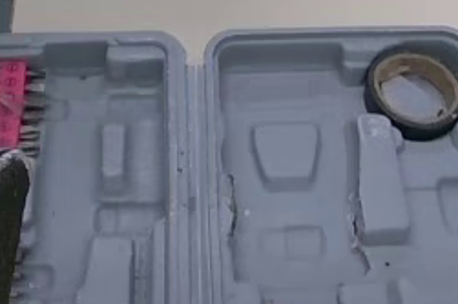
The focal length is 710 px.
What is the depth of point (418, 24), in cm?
34.5
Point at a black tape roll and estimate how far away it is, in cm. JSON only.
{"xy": [400, 60], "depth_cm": 31.4}
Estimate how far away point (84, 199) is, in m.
0.28
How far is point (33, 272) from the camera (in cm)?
26.7
